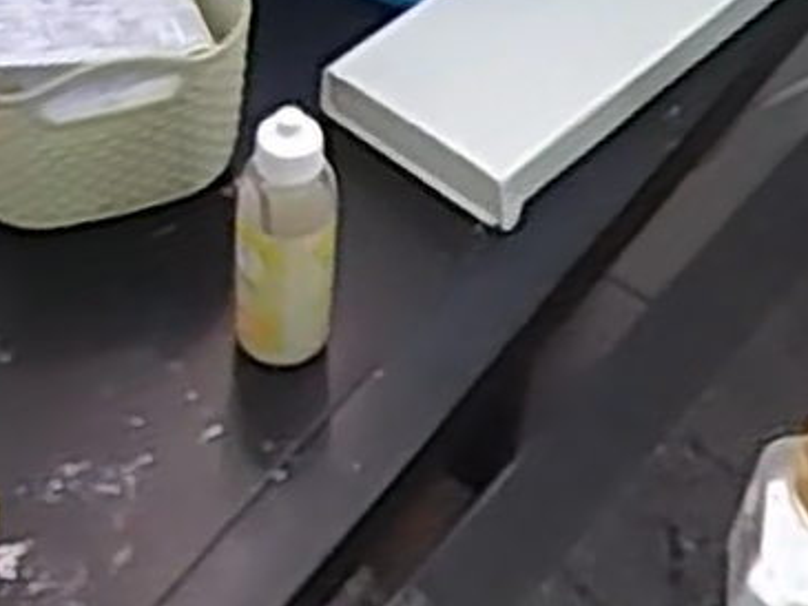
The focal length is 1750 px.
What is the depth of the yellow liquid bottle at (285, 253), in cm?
57.9
